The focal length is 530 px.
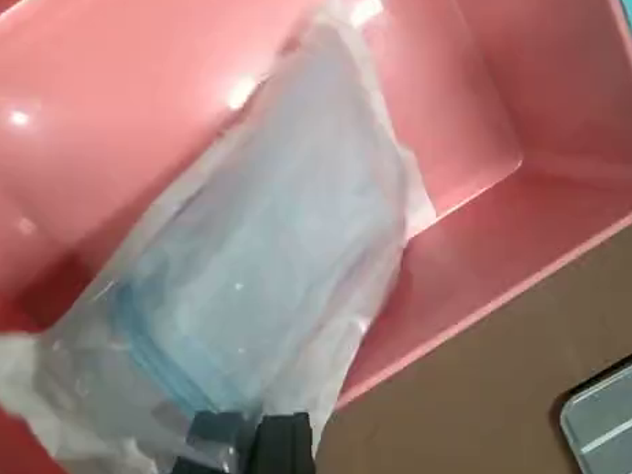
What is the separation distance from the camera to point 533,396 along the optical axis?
376 millimetres

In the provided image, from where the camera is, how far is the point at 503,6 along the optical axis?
0.274 m

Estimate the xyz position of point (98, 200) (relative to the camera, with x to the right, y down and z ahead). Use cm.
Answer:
(-12.3, -2.0, 29.5)

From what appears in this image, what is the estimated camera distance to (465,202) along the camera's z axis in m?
0.333

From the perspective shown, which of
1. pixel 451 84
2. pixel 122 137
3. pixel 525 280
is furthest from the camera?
pixel 451 84

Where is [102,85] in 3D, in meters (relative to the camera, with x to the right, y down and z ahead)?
(-0.115, -0.081, 0.283)

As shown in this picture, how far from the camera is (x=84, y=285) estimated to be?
0.992ft

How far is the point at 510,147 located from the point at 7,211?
29.4cm

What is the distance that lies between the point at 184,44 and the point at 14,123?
101mm

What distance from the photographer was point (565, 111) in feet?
0.902

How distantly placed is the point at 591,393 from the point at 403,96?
0.824ft

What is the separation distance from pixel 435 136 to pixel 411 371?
0.153 metres

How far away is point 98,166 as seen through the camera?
0.956ft

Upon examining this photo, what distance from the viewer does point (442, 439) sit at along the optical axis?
1.213 feet

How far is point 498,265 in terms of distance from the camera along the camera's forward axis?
25.8 centimetres

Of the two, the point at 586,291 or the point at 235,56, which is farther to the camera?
the point at 586,291

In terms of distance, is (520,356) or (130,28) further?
(520,356)
